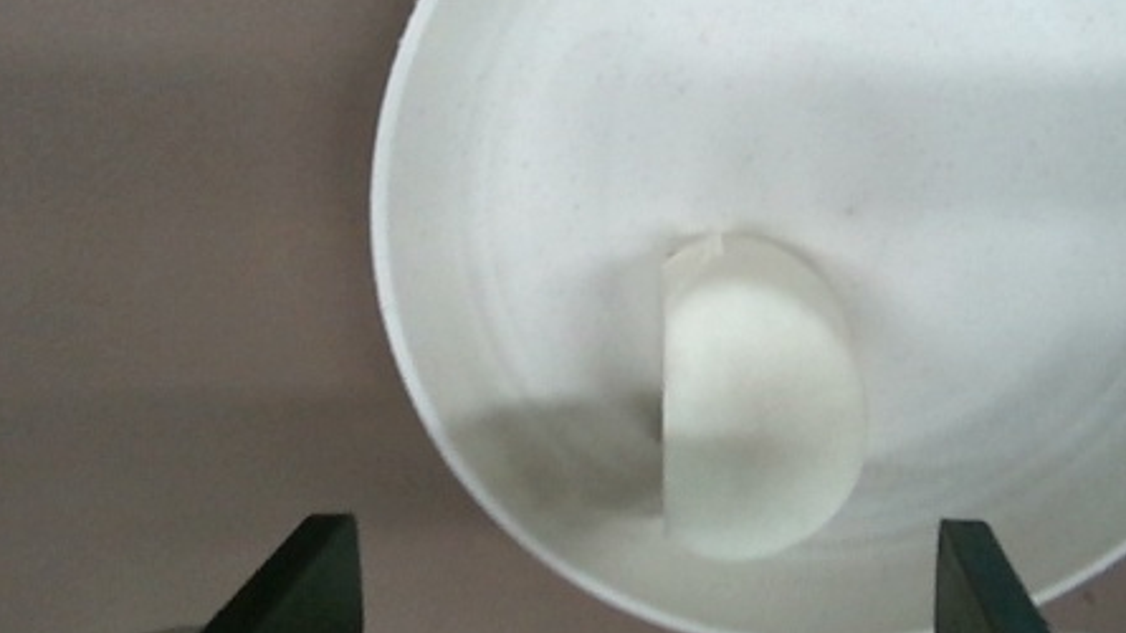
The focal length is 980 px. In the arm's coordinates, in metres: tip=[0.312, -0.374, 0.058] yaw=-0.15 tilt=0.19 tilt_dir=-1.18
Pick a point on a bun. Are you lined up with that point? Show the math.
Bun: pixel (760, 424)
Where the gripper would land: (636, 405)
Gap right in the picture ≈ 0.024 m
Gap up in the picture ≈ 0.012 m
Picture right, in the arm's axes = (cos(yaw), sin(yaw)) = (cos(-0.15), sin(-0.15)) = (0.989, -0.149)
Picture up, in the arm's axes = (-sin(yaw), cos(yaw)) = (0.149, 0.989)
Move = gap right × picture right + gap up × picture up = 0.024 × (0.989, -0.149) + 0.012 × (0.149, 0.989) = (0.026, 0.008) m
Goal = tip + move = (0.312, -0.374) + (0.026, 0.008) = (0.338, -0.366) m
Length of the move = √(0.026² + 0.008²) = 0.027 m
Lined up (within 0.02 m)? 0.027 ≥ 0.02, so no
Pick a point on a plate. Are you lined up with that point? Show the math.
Plate: pixel (1031, 41)
Where the gripper would land: (636, 405)
Gap right in the picture ≈ 0.087 m
Gap up in the picture ≈ 0.082 m
Picture right, in the arm's axes = (cos(yaw), sin(yaw)) = (cos(-0.15), sin(-0.15)) = (0.989, -0.149)
Picture up, in the arm's axes = (-sin(yaw), cos(yaw)) = (0.149, 0.989)
Move = gap right × picture right + gap up × picture up = 0.087 × (0.989, -0.149) + 0.082 × (0.149, 0.989) = (0.098, 0.068) m
Goal = tip + move = (0.312, -0.374) + (0.098, 0.068) = (0.410, -0.306) m
Length of the move = √(0.098² + 0.068²) = 0.119 m
Lined up (within 0.02 m)? 0.119 ≥ 0.02, so no
